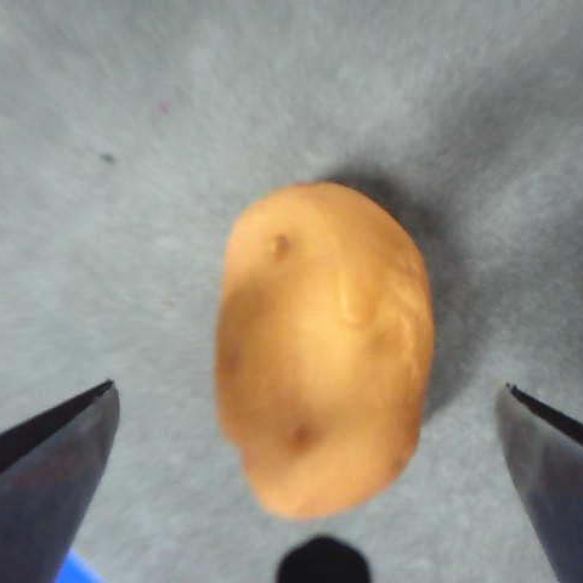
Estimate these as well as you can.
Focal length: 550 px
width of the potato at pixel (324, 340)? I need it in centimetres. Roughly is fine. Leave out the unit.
6
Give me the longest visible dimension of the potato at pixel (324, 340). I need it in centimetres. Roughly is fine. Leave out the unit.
9
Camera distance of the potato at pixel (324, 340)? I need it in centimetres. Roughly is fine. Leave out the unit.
13
